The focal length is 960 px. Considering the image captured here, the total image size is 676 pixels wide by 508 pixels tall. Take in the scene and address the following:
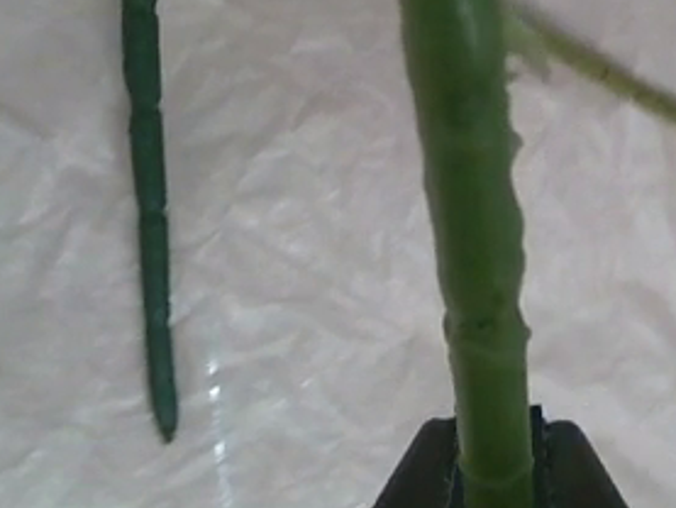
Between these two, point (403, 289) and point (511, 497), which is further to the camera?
point (403, 289)

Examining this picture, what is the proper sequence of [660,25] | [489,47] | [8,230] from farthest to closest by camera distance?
[660,25], [8,230], [489,47]

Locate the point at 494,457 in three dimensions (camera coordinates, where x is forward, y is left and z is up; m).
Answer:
(0.082, -0.013, -0.017)

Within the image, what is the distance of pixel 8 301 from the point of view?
0.248 metres

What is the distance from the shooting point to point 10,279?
0.248 metres

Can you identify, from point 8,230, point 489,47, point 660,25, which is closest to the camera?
point 489,47

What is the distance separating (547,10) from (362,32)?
54 mm

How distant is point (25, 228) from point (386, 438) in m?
0.109

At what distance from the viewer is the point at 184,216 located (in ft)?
0.836

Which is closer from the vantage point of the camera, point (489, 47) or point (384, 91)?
point (489, 47)

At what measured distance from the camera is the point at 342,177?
0.261m

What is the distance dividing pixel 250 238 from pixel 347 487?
0.073 m

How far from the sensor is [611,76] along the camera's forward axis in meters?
0.267

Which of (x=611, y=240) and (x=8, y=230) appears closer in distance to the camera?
(x=8, y=230)

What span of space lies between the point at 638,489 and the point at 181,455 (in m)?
0.135

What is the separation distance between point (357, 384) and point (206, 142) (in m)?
0.077

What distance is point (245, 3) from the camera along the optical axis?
25.3 cm

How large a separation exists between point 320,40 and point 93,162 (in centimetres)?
6.5

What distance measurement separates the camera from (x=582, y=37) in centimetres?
26.4

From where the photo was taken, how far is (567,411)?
0.930 feet

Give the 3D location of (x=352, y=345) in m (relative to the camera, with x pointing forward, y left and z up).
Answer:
(0.268, -0.005, -0.024)

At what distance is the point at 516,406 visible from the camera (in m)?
0.082

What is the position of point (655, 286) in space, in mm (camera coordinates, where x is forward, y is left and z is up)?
(283, -96, -10)
